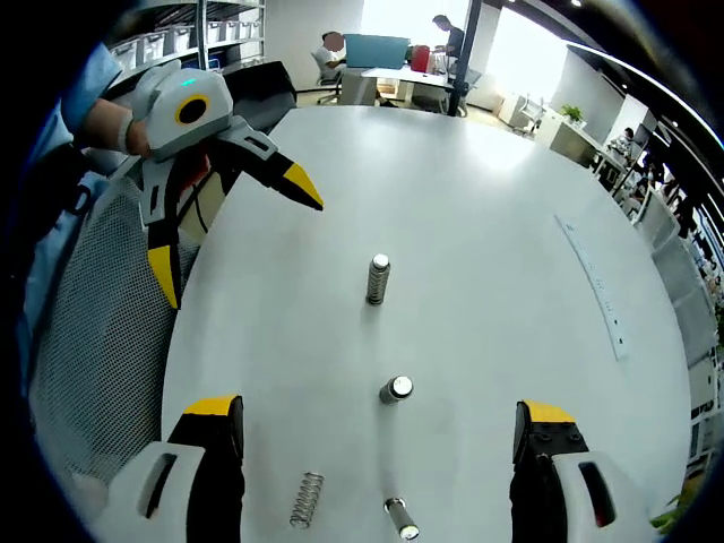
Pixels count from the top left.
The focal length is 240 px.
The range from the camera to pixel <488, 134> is 541 millimeters.
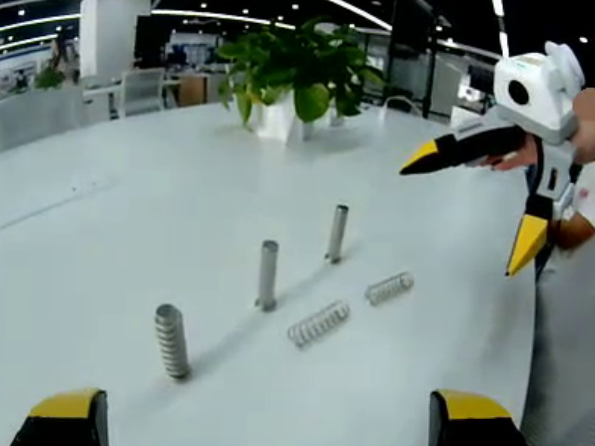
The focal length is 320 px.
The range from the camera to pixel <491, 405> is 79 millimeters.
